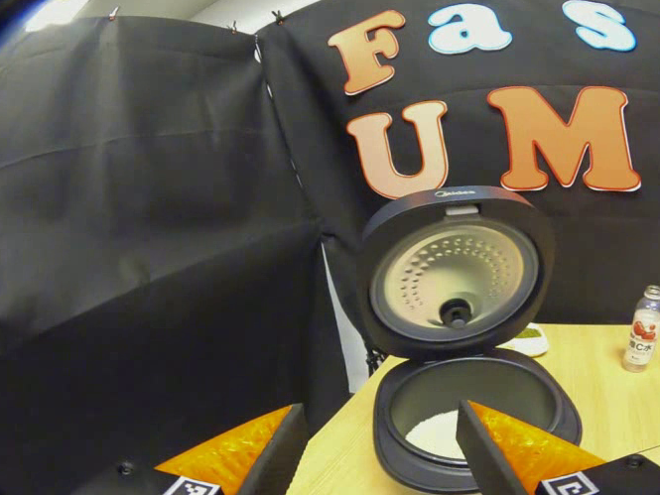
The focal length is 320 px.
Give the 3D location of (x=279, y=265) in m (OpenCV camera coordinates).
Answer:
(-0.160, 0.062, 0.985)

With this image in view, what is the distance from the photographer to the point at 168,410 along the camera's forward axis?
23.72 inches

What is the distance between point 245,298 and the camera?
2.815 ft

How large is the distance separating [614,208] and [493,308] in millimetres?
507

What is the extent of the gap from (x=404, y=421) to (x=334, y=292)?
91.0 centimetres

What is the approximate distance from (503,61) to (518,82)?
8.1 cm

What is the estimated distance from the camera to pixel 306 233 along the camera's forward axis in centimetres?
110.6

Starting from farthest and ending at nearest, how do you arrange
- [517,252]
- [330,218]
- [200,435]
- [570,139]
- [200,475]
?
[330,218] → [200,435] → [570,139] → [517,252] → [200,475]

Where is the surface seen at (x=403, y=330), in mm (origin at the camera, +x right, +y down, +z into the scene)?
(94, 122, 388)

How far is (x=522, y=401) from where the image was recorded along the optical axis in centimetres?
29.2

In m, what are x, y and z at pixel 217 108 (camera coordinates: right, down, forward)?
(-0.369, -0.505, 0.881)

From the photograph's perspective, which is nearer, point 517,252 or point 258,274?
point 517,252

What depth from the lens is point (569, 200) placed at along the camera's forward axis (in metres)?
0.585

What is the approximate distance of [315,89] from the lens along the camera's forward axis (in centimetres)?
104.0

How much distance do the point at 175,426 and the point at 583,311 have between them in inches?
43.46

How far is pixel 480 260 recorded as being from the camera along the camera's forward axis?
31.4cm

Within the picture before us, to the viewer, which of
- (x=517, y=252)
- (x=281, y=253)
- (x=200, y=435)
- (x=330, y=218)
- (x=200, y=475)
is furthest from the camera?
(x=330, y=218)

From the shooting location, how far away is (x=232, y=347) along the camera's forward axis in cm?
80.7

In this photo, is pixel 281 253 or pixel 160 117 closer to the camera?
pixel 160 117

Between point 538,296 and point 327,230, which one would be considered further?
point 327,230

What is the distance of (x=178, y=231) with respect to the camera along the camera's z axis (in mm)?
705

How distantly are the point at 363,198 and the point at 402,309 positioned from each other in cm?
73.2

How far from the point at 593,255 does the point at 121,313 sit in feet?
3.521
